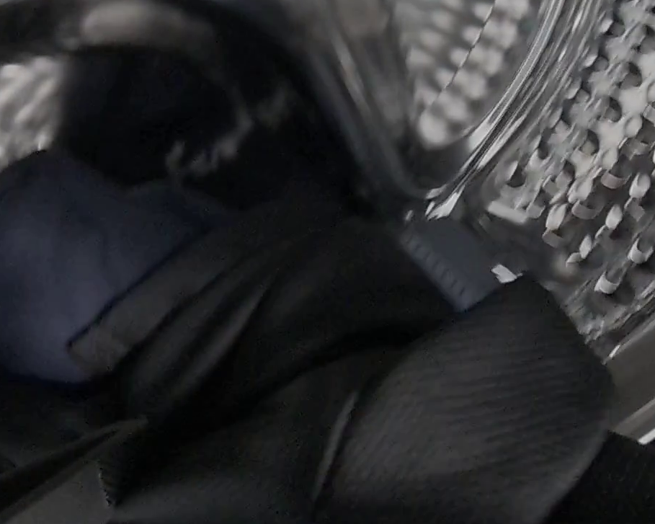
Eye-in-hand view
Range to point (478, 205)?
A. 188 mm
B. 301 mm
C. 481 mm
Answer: B.
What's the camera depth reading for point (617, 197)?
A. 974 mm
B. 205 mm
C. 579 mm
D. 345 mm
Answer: B.
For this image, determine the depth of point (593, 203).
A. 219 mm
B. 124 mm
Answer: A.
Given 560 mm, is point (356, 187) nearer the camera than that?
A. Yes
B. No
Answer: A.
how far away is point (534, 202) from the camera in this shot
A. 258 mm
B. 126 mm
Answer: A.
